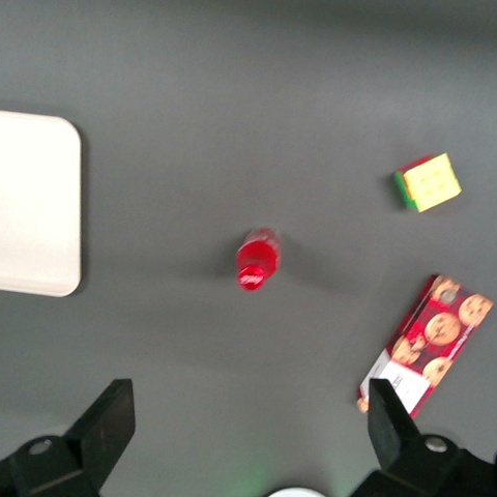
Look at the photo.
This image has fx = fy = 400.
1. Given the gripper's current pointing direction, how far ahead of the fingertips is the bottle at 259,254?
12 inches
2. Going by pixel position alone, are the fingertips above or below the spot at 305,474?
above
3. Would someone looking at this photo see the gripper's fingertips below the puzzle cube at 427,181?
yes
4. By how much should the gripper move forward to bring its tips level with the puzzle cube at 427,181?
15 inches
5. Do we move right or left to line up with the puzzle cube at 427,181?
right
